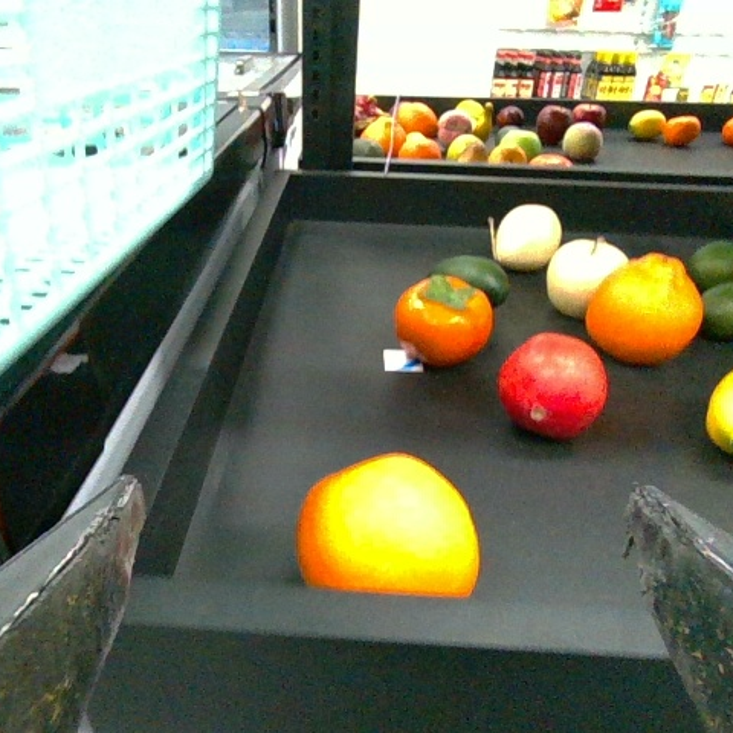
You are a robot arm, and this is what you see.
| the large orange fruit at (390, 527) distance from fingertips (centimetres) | 21.2 |
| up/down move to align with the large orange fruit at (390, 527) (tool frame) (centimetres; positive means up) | -15.0 |
